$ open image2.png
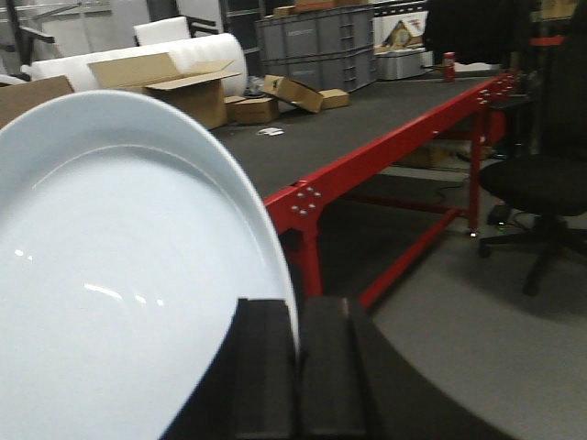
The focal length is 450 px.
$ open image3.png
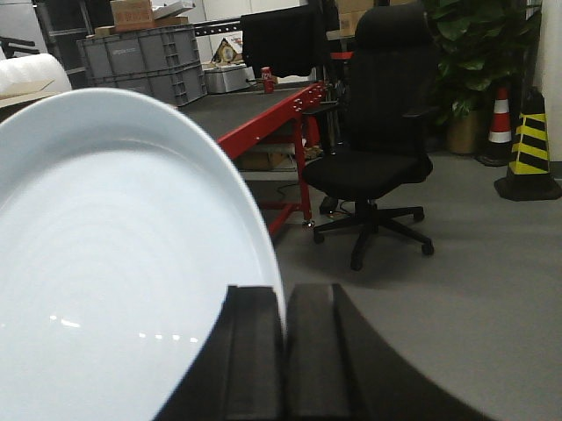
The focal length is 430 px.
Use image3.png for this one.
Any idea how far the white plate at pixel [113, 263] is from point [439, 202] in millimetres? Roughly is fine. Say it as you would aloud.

two thousand five hundred sixty-eight millimetres

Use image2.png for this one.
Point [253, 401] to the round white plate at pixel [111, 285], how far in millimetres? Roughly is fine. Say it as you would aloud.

one hundred twenty millimetres

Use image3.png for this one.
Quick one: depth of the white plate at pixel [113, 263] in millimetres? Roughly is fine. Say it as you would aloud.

one hundred seventy-one millimetres

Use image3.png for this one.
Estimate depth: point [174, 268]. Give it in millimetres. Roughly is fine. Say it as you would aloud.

one hundred sixty-four millimetres

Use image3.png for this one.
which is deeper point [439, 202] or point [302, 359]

point [439, 202]

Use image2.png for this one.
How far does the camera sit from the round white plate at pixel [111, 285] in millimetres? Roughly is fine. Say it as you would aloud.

one hundred seventy-nine millimetres

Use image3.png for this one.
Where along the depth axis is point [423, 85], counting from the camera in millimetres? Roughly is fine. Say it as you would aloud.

one thousand nine hundred ninety-five millimetres

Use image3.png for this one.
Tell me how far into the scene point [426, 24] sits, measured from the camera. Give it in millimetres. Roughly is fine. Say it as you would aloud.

one thousand nine hundred fifty-three millimetres

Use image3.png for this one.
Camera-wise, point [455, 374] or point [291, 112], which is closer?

point [455, 374]

